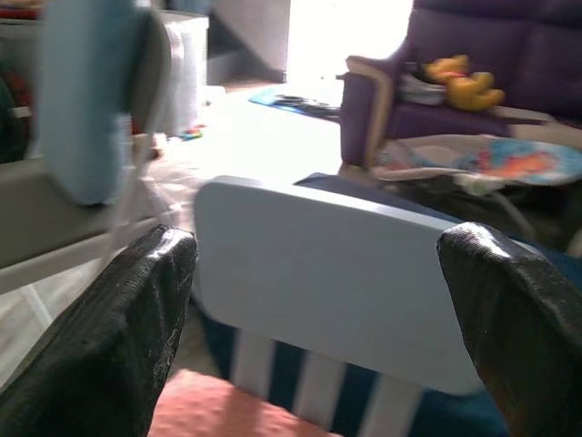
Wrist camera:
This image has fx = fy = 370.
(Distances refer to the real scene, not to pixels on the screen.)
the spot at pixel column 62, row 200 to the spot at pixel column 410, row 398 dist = 75.0 cm.
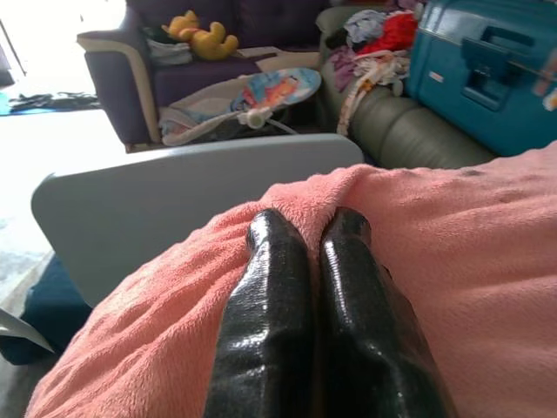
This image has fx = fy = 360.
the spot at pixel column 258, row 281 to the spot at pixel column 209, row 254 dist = 5.6 cm.
